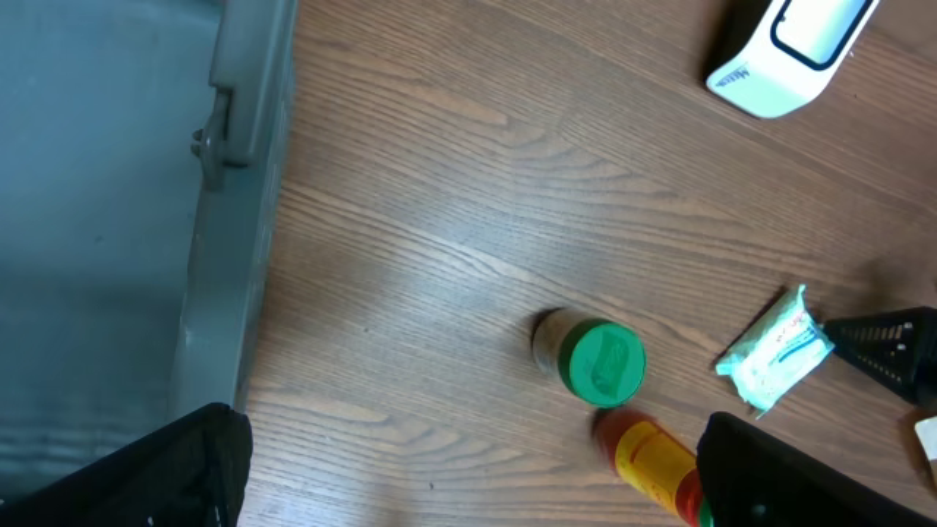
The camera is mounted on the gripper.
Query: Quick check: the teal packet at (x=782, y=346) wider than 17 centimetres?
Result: no
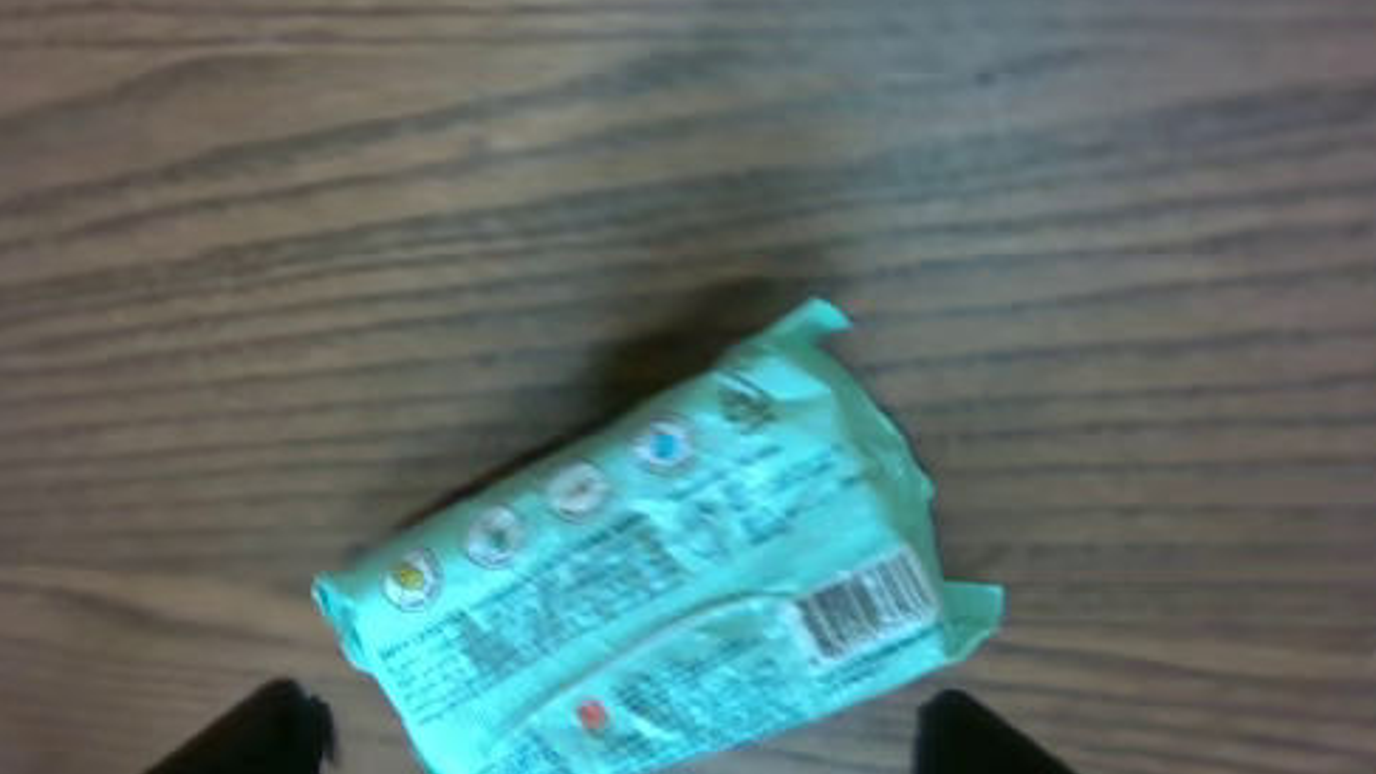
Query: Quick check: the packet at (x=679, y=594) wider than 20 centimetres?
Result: no
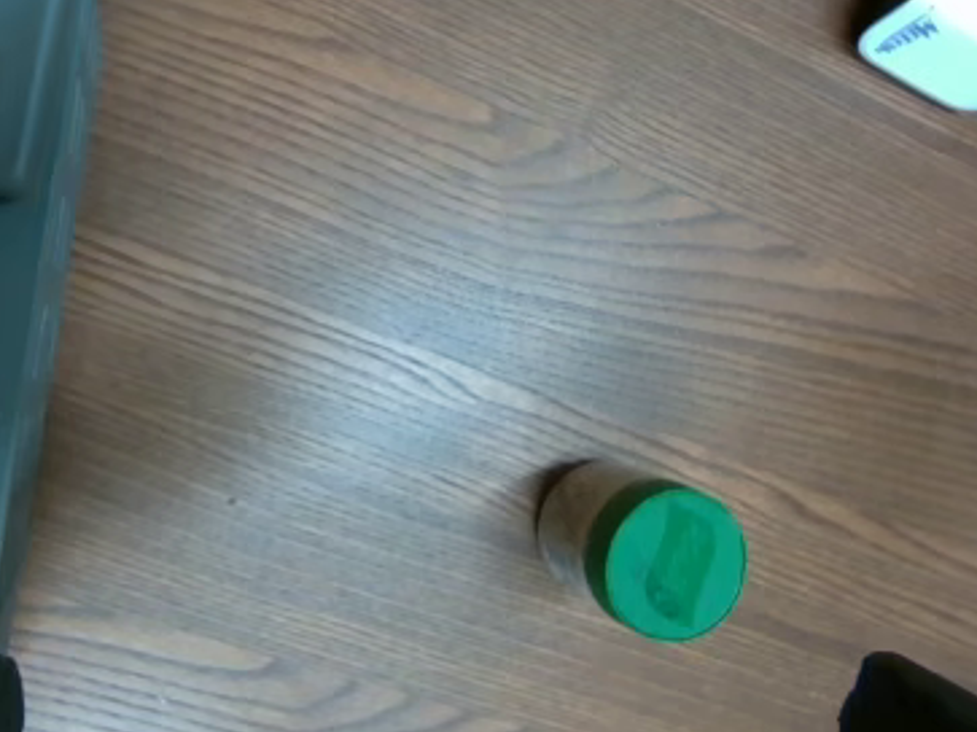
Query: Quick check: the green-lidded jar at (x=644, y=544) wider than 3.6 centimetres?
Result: yes
